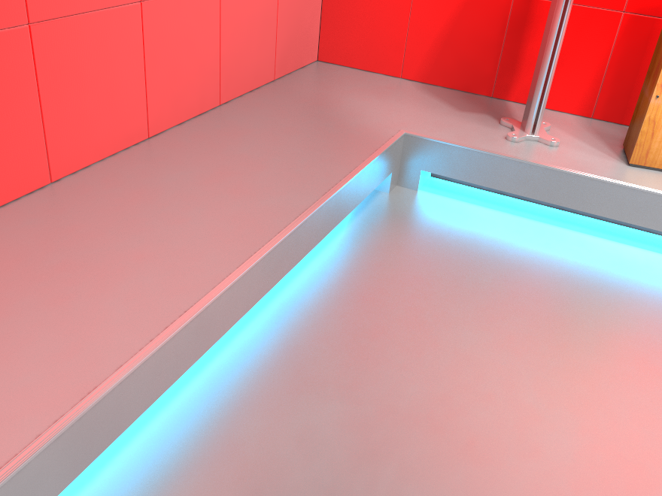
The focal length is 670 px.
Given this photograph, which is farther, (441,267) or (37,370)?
(441,267)

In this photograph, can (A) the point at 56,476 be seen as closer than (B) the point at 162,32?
Yes

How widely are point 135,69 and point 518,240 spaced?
159cm

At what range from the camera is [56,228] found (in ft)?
6.33

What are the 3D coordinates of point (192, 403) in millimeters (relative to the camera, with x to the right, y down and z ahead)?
(-357, 402, 1716)

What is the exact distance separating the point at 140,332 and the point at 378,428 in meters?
0.64

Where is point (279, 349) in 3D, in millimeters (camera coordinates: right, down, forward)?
(-150, 297, 1935)

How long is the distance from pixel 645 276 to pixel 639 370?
2.03 ft

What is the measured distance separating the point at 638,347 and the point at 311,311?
3.40 ft

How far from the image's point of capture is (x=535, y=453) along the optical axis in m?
1.67

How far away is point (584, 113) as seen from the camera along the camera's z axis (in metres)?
3.30

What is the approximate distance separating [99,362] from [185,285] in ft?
1.13

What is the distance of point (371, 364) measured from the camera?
192 cm

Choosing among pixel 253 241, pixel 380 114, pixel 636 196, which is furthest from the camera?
pixel 380 114

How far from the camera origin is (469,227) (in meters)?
2.72

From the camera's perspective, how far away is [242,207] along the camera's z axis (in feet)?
7.04

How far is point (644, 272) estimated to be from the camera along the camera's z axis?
252 centimetres

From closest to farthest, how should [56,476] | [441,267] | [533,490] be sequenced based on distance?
[56,476]
[533,490]
[441,267]

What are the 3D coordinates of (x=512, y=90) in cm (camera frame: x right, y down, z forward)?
(92, -80, 340)

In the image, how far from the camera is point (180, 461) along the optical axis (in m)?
1.55

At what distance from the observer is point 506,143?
2.88 metres

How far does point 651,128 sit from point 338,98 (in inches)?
54.3

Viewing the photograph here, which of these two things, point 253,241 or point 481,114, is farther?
point 481,114
